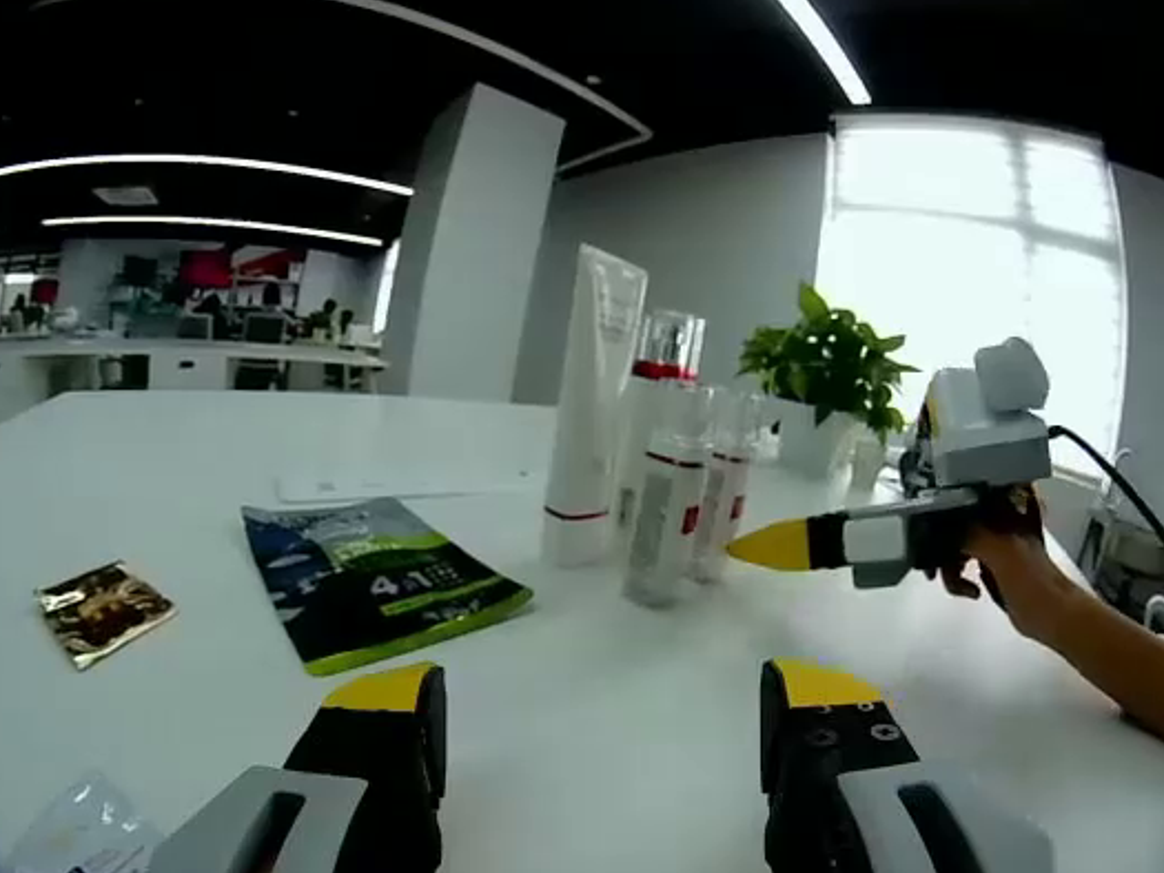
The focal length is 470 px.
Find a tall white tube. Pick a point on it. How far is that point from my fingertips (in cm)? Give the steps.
Where the fingertips would meet: at (582, 632), depth ≈ 12.4 cm
Tall white tube: at (610, 286), depth ≈ 25.2 cm
Ahead = object depth - fingertip depth = 25.2 - 12.4 = 12.8 cm
Right of the fingertips ≈ 1.3 cm
Down from the fingertips ≈ -14.2 cm
Total distance = √(ahead² + right² + down²) = √(12.8² + 1.3² + (-14.2)²) = 19.2 cm
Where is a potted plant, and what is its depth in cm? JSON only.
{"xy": [832, 375], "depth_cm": 80.2}
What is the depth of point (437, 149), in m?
2.313
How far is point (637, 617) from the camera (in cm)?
23.7
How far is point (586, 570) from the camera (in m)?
0.283
